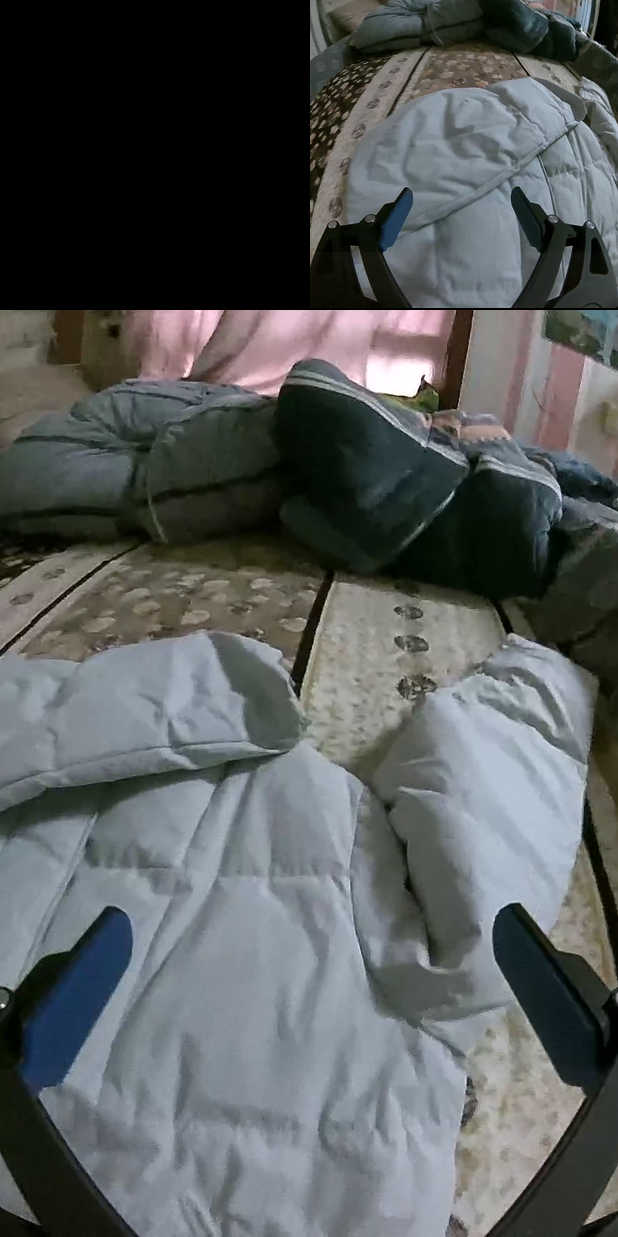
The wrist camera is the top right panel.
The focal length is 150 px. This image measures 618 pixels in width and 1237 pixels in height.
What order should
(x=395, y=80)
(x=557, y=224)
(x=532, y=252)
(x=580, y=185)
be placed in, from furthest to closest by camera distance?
(x=395, y=80) → (x=580, y=185) → (x=532, y=252) → (x=557, y=224)

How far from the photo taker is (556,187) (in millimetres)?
185

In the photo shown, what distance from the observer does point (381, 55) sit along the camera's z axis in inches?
23.93

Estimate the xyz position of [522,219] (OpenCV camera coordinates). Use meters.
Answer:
(0.040, 0.045, 0.088)

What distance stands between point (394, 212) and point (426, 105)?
0.558ft

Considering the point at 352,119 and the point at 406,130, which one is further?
the point at 352,119

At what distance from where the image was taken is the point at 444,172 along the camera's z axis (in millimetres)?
165

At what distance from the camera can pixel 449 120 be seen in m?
0.200

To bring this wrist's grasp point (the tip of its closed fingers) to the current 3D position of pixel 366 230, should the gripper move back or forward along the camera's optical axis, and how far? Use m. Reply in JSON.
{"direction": "back", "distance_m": 0.072}

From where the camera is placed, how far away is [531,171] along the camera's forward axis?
201 mm

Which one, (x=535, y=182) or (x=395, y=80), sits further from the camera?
(x=395, y=80)

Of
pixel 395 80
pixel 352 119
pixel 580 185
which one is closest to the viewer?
pixel 580 185

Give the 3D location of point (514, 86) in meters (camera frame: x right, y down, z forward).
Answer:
(0.092, -0.121, 0.236)

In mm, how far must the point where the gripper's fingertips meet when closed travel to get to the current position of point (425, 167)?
59

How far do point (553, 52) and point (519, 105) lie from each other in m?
0.669

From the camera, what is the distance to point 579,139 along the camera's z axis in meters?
0.224

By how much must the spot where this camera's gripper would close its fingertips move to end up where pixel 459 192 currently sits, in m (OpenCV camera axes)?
(-0.002, 0.010, 0.029)

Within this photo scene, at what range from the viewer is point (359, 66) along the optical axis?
55.1 centimetres

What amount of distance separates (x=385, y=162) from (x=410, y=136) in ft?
0.159

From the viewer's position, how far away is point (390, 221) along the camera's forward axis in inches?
2.80

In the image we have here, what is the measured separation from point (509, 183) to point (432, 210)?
0.105m

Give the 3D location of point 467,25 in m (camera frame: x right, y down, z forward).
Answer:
(0.020, -0.649, 0.534)

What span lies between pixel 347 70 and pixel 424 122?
827 mm

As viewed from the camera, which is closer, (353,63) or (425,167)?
(425,167)

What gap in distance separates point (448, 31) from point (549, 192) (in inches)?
31.53

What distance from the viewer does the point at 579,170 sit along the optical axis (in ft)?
0.633

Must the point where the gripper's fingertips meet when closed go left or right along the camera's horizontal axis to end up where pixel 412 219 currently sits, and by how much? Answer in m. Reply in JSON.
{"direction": "left", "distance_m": 0.055}
